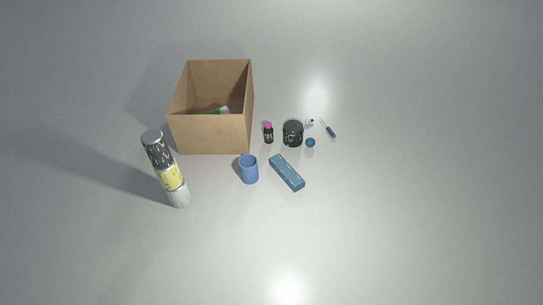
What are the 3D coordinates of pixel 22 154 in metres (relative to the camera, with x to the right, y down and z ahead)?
(-1.096, 0.009, 1.332)

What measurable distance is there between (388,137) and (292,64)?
734mm

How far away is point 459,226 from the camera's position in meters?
1.042

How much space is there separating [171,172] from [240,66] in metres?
0.672

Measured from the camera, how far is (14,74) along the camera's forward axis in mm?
1775

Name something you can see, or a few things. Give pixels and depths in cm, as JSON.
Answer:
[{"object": "can", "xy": [179, 196], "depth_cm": 106.9}, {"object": "bottle", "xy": [268, 133], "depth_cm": 128.6}, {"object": "box", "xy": [286, 172], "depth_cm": 117.2}]

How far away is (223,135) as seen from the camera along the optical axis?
1213 mm

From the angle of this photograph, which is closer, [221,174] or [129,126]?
[221,174]

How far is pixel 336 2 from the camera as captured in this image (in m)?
2.350

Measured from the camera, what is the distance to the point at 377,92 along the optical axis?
155.9 cm

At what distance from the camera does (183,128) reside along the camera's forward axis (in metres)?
1.189

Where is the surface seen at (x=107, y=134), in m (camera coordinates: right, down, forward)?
(-0.763, -0.086, 1.407)

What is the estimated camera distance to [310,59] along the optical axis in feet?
5.904

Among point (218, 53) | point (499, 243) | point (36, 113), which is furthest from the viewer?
point (218, 53)

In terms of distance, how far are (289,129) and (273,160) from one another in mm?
147

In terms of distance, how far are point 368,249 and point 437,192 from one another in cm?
37.5

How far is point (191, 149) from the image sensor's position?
128.0cm
